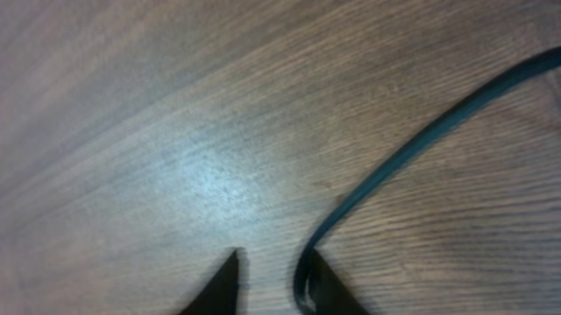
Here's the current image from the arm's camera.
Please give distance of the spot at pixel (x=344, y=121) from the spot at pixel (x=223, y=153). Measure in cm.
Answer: 7.9 cm
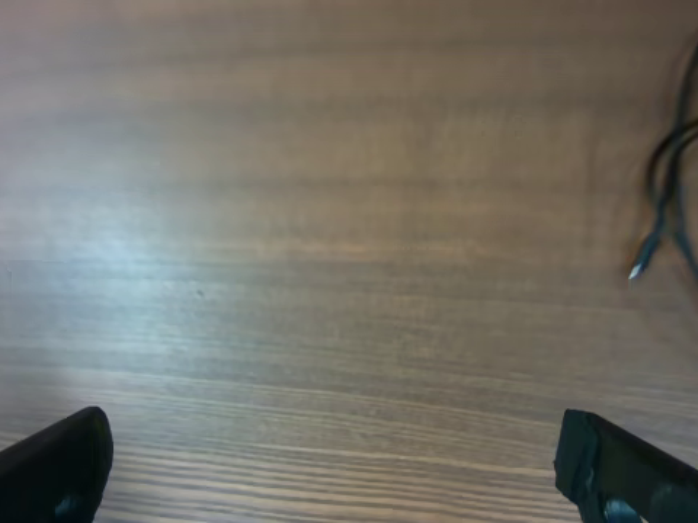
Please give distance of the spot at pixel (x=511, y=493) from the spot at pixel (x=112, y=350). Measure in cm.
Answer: 26.8 cm
